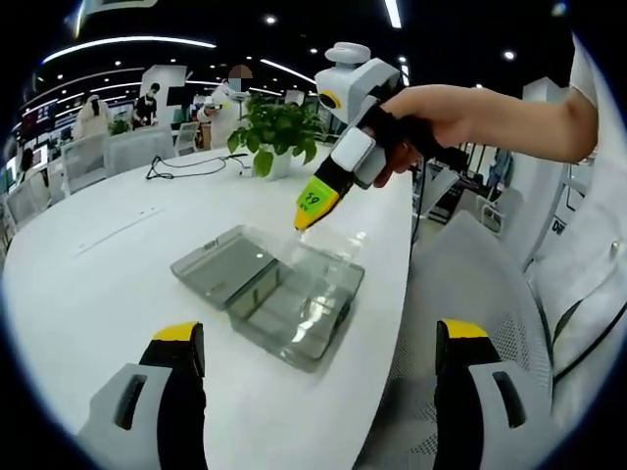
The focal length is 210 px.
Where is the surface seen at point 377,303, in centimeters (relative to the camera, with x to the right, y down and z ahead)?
(9.0, 10.5, 29.2)

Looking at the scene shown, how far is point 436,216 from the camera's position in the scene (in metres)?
2.66

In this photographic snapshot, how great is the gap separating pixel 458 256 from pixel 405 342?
6.40 inches

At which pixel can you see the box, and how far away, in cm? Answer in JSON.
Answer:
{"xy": [246, 258], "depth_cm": 29.4}

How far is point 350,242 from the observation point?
43.1 cm

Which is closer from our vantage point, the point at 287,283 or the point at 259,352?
the point at 259,352

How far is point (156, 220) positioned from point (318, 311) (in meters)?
0.41

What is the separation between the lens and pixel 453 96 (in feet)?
0.40

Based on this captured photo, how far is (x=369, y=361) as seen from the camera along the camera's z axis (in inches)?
8.06

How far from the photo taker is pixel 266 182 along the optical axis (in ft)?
2.20

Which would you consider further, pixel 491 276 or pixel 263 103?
pixel 263 103

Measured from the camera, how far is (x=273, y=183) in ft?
2.21

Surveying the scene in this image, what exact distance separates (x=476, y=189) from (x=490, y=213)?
57.9 centimetres

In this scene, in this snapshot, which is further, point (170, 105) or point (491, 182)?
point (170, 105)

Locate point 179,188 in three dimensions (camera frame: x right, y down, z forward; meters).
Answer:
(-0.433, -0.142, 0.530)

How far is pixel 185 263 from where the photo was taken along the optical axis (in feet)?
0.81

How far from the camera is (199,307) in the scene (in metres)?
0.22

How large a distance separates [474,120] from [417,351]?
271 millimetres
